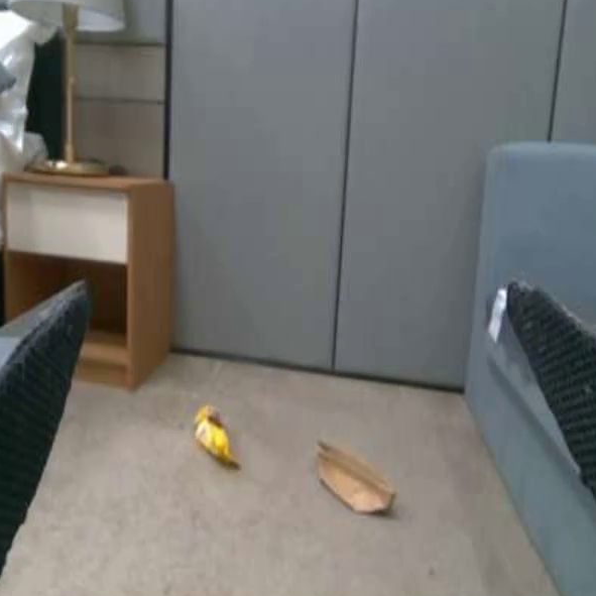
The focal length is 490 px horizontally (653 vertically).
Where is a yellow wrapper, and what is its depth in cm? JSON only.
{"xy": [214, 434], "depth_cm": 101.8}
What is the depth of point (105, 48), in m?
1.449
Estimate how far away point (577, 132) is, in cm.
127.1
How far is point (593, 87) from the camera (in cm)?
125.0
